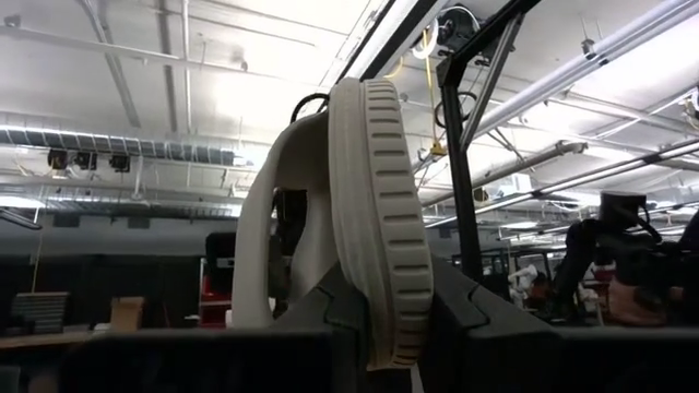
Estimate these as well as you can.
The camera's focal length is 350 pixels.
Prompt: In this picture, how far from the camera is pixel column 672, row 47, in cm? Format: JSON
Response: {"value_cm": 290.1}

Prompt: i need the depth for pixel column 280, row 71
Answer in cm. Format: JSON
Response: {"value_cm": 301.5}

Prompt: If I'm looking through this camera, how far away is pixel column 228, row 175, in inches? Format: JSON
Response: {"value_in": 180.7}

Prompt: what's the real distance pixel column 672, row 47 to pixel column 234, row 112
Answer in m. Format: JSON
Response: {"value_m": 3.889}

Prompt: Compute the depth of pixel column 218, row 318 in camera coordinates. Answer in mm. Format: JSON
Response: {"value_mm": 4193}

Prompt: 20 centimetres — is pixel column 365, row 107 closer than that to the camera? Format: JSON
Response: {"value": true}

